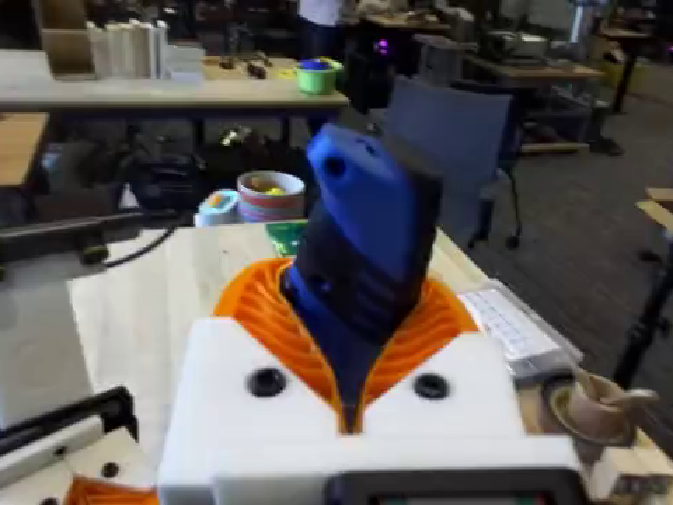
[request] Depth reading at the spot at (595, 328)? No need to be exact.
[reply] About 226 centimetres
[request] Depth reading at the spot at (638, 268)? No need to be exact.
[reply] About 276 centimetres
[request] Depth reading at the spot at (30, 169)? No need to be exact.
[reply] About 121 centimetres
[request] Depth reading at the spot at (13, 278)? No need to be exact.
[reply] About 34 centimetres
[request] Depth reading at the spot at (112, 132)? No need to be exact.
[reply] About 288 centimetres
[request] Depth reading at the spot at (69, 333)? No need to be exact.
[reply] About 36 centimetres
[request] Give me the depth of the spot at (547, 45). No need to be exact.
[reply] About 382 centimetres
[request] Kindly provide the distance between the spot at (547, 45) and the spot at (30, 169). No need to be exact.
[reply] About 373 centimetres
